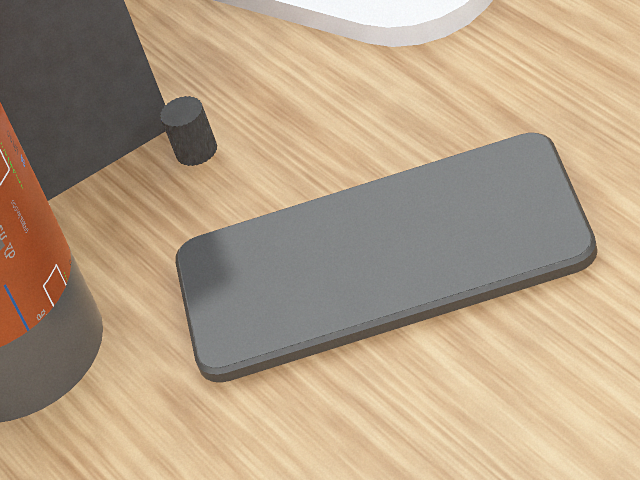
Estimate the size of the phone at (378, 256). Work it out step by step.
True size: about 16.1 cm
Endpoints: (186, 317), (576, 194)
Size in pixels = sqrt((576 - 186)^2 + (317 - 194)^2) = 409 px
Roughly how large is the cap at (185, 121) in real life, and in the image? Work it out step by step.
True size: about 3.0 cm
Endpoints: (176, 98), (202, 163)
Size in pixels = sqrt((202 - 176)^2 + (163 - 98)^2) = 70 px
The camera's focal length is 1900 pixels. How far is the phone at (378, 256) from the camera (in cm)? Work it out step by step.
Distance = focal length * true size / size in pixels = 1900 * 16.1 / 409 = 74.8 cm
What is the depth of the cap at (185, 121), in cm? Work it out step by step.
Distance = focal length * true size / size in pixels = 1900 * 3.0 / 70 = 81.4 cm
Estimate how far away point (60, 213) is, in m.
0.820
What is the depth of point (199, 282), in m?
0.760
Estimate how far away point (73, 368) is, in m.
0.744
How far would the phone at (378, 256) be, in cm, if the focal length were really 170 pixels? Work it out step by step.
Distance = focal length * true size / size in pixels = 170 * 16.1 / 409 = 6.7 cm
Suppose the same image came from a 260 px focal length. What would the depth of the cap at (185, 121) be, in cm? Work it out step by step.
Distance = focal length * true size / size in pixels = 260 * 3.0 / 70 = 11.1 cm
